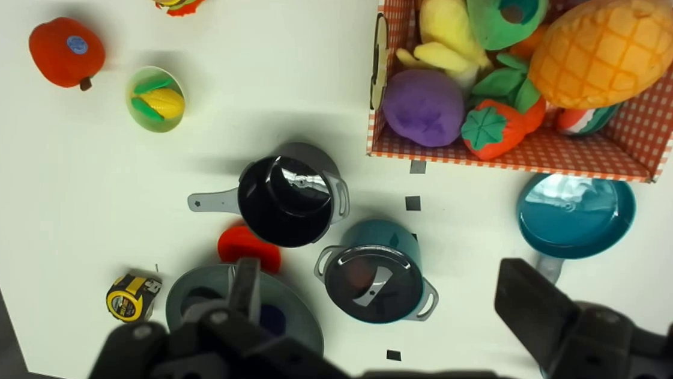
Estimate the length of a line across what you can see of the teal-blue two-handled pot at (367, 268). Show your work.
Actual size ≈ 12.8 cm
Opposite edges: (348, 230), (406, 319)
Size in pixels = √((406 − 348)² + (319 − 230)²) = 106 px
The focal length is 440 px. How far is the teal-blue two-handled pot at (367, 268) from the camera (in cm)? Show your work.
Distance = focal length × actual size / size in pixels = 440 × 12.8 / 106 = 53.1 cm
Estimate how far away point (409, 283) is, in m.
0.51
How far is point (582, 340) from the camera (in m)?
0.10
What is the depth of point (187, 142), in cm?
59.3
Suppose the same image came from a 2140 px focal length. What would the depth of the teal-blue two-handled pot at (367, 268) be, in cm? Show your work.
Distance = focal length × actual size / size in pixels = 2140 × 12.8 / 106 = 258.4 cm
